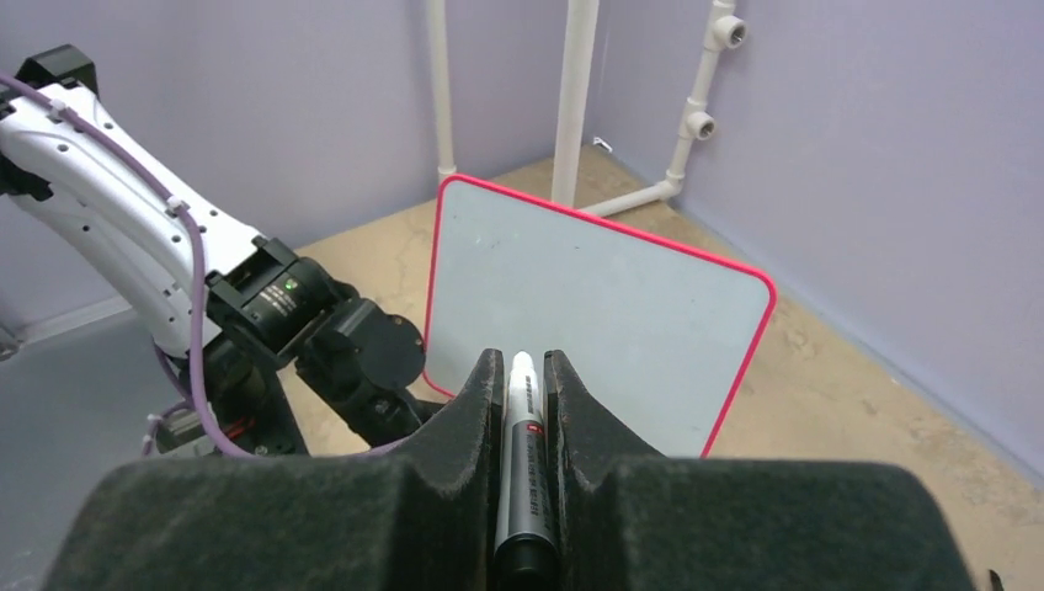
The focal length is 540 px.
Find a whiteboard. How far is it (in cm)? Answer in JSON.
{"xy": [553, 280], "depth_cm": 54.3}
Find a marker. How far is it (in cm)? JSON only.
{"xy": [527, 548], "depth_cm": 7.7}
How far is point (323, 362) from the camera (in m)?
0.397
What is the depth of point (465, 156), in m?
0.992
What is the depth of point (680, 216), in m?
0.956
